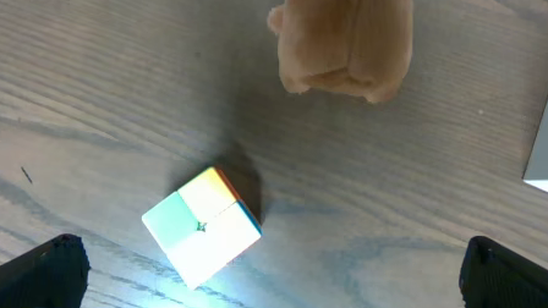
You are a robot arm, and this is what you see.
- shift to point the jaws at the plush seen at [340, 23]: right by 4.1 cm / up by 2.1 cm
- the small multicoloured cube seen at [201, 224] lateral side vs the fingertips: left
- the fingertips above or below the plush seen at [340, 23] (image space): below
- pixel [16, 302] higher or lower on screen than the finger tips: lower
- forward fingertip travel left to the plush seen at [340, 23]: 15.2 cm
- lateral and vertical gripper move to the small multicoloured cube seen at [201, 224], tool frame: left by 3.7 cm / down by 8.0 cm
